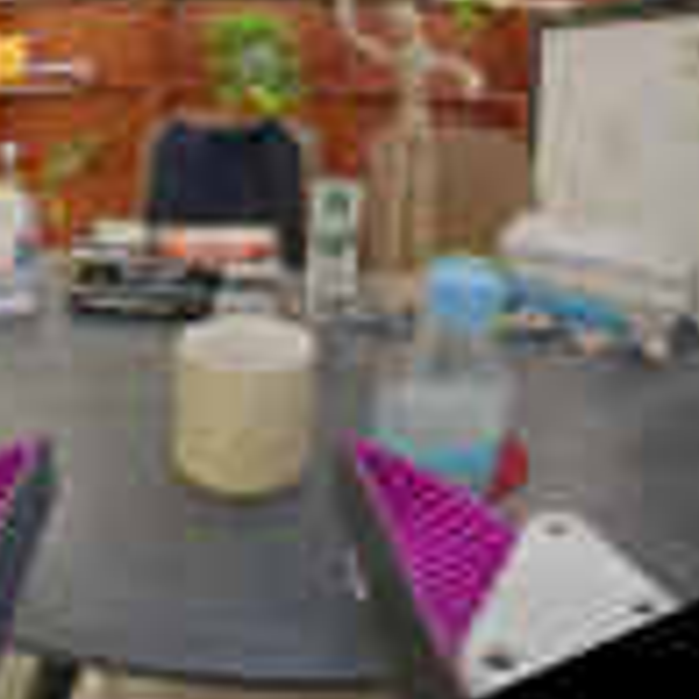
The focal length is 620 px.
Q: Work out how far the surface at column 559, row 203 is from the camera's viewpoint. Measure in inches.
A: About 55.1 in.
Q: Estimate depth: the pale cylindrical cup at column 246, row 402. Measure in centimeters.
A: About 34.2 cm from the camera.
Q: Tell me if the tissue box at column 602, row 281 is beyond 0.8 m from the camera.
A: No.
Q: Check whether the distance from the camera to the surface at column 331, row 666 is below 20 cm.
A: No.
